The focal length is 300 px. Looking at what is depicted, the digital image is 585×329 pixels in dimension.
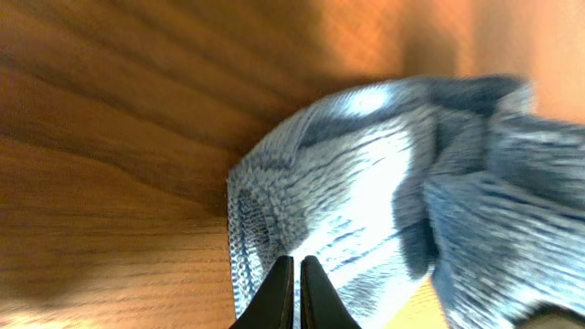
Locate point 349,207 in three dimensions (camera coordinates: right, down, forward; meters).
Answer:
(0.024, 0.018, 0.127)

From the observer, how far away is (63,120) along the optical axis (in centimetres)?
7.5

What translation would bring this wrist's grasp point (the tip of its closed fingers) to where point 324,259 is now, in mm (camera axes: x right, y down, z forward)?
(14, 6, 30)

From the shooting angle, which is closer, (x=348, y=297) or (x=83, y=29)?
(x=83, y=29)

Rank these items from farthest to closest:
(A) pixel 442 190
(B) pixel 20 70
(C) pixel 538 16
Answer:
(C) pixel 538 16 > (A) pixel 442 190 > (B) pixel 20 70

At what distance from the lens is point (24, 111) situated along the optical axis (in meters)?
0.07

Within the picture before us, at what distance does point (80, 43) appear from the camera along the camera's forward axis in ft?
0.24

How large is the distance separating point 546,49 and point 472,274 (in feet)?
0.96

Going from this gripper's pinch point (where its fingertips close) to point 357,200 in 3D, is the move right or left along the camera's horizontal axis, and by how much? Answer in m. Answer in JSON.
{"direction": "right", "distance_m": 0.028}

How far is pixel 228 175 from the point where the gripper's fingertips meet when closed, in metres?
0.04

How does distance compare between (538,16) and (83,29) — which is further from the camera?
(538,16)

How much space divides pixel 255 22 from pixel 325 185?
0.211 feet

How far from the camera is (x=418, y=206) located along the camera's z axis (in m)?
0.15

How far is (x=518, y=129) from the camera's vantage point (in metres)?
0.10

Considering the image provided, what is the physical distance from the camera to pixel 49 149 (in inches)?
2.93

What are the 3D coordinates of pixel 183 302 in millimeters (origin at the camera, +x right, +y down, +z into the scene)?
(-40, 50, 106)

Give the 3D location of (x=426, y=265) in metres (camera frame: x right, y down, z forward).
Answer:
(0.071, 0.054, 0.160)

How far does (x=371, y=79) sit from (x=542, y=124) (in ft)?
0.23

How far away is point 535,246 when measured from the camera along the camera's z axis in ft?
0.31

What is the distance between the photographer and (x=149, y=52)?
0.08 metres

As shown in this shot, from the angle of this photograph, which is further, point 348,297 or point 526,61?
point 526,61

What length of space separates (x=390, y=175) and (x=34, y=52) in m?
0.13

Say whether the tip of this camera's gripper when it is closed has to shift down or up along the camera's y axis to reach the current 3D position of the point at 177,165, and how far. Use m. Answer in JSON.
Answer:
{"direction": "up", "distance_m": 0.033}

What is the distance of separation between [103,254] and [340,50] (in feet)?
0.37

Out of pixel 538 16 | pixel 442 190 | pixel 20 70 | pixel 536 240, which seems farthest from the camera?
pixel 538 16

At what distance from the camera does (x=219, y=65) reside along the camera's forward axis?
0.10 metres

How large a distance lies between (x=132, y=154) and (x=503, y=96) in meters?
0.16
